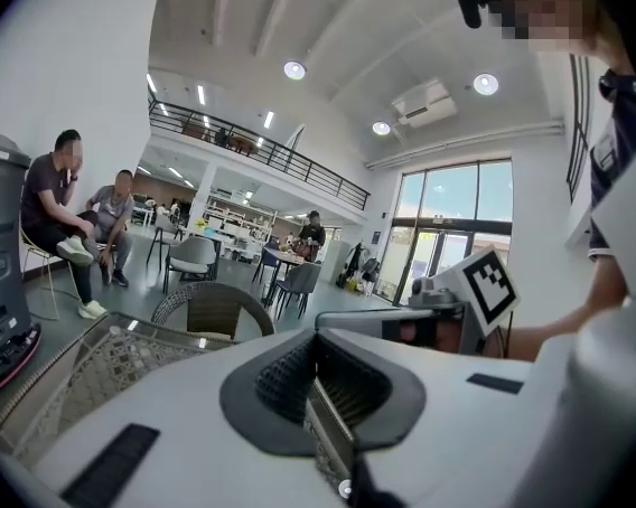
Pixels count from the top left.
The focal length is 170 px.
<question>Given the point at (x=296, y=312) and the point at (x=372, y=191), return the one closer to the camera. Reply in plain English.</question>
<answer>The closer one is the point at (x=296, y=312).</answer>
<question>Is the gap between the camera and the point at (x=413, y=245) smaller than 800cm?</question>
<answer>Yes.</answer>
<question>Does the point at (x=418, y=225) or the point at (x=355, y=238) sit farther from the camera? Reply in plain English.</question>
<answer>The point at (x=355, y=238) is the farther one.</answer>
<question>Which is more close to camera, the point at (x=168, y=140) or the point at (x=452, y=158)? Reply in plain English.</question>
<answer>Closer: the point at (x=168, y=140)</answer>
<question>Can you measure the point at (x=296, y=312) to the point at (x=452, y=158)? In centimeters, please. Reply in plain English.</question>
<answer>It comes to 546cm.</answer>
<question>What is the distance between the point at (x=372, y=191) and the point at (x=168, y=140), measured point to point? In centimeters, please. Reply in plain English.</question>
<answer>Roughly 666cm in a straight line.</answer>
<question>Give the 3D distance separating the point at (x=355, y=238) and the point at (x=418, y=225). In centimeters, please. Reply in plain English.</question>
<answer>Looks like 228cm.</answer>
